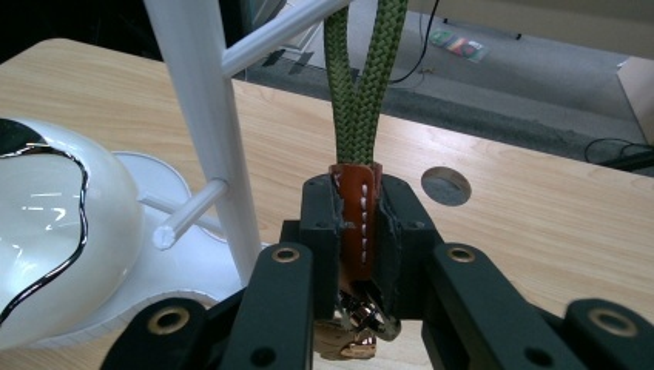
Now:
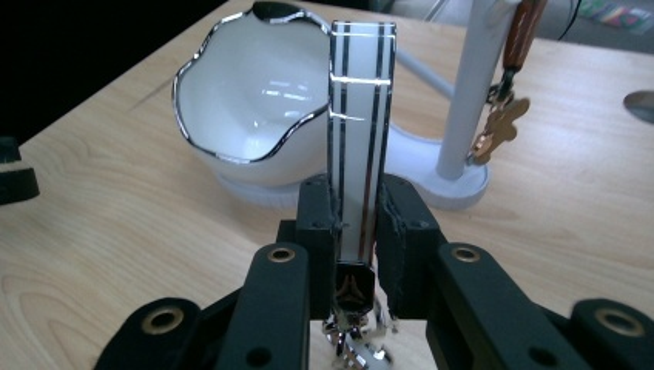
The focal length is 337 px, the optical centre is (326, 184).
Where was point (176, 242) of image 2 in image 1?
out of view
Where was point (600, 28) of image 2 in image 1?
[448, 55]
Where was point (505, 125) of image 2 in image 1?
hidden
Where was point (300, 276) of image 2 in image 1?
on the gripper
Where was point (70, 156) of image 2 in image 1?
out of view
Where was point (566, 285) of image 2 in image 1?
out of view
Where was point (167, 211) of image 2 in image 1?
out of view
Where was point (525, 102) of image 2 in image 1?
hidden
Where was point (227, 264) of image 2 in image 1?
out of view
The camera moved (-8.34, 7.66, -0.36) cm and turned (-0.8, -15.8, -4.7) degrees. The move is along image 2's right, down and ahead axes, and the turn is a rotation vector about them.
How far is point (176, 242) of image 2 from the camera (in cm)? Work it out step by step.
Same point in image 1: out of view, so can't triangulate
Depth ≈ 26.1 cm
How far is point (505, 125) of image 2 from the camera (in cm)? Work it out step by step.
Same point in image 1: hidden, so can't triangulate
Depth ≈ 22.4 cm
